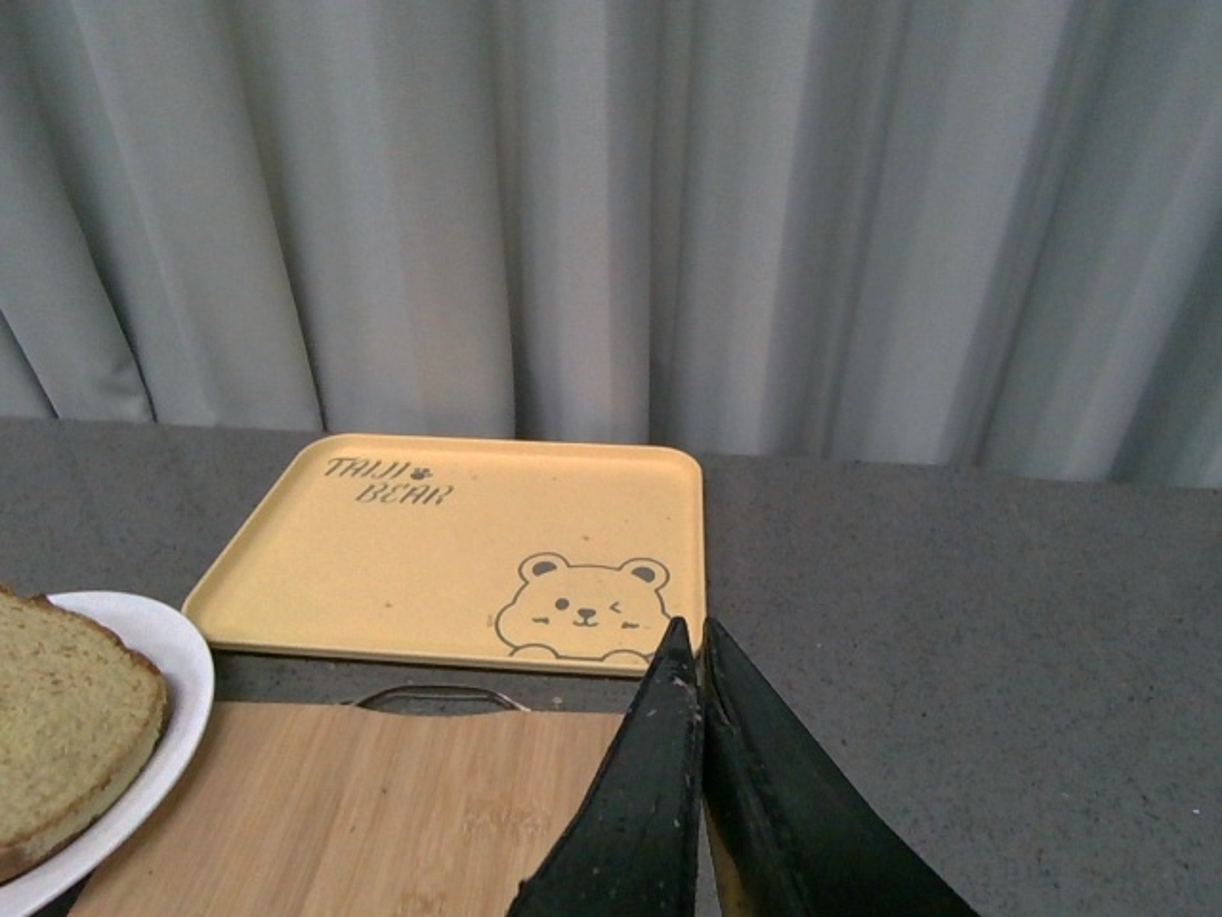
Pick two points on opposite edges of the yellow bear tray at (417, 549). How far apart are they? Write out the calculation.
Real size ≈ 31.5 cm
Edge pixels: (231, 541), (702, 564)
Apparent size = √((702 − 231)² + (564 − 541)²) = 472 px
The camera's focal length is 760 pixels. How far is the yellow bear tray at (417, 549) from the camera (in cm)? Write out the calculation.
Depth = focal length × real size / apparent size = 760 × 31.5 / 472 = 50.7 cm
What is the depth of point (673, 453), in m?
0.603
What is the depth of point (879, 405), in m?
0.607
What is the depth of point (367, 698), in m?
0.402
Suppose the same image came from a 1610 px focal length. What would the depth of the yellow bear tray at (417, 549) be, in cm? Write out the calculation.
Depth = focal length × real size / apparent size = 1610 × 31.5 / 472 = 107.4 cm
